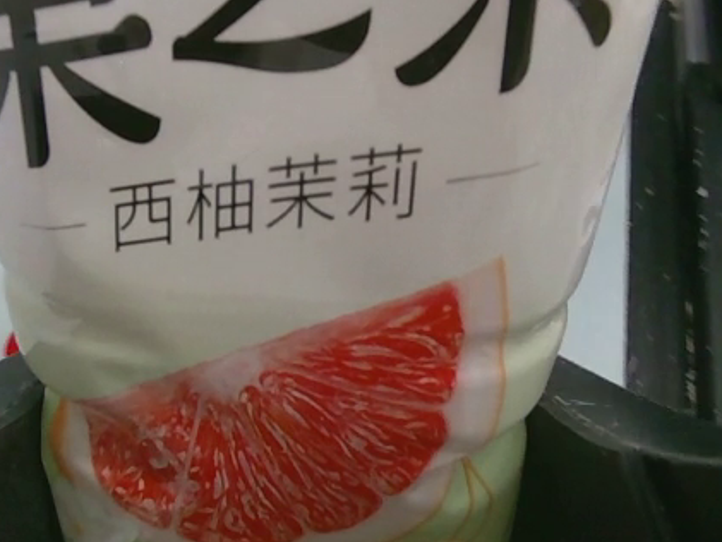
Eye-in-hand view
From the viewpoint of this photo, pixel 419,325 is 7.2 centimetres away.
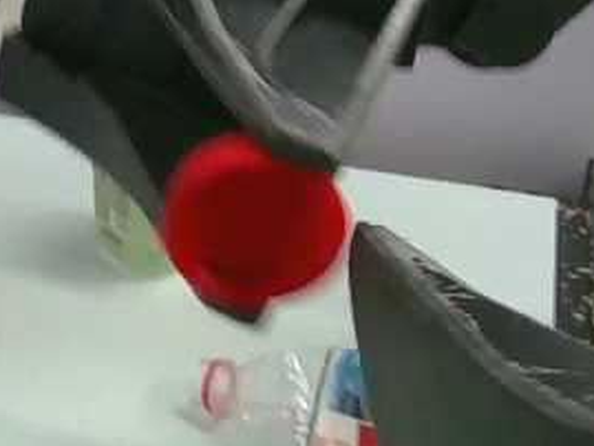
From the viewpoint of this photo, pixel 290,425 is 51.2 centimetres away.
